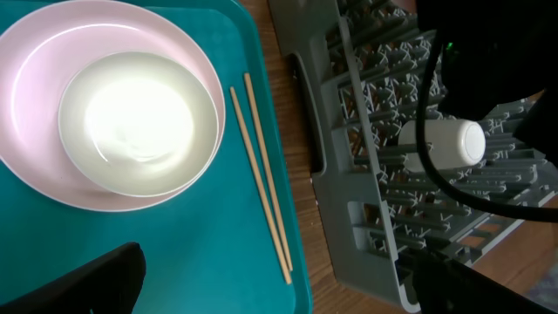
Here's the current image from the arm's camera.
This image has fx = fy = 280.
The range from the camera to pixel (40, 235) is 23.1 cm.
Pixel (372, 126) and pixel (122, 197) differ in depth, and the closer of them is pixel (122, 197).
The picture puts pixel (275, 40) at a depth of 35.1 cm.
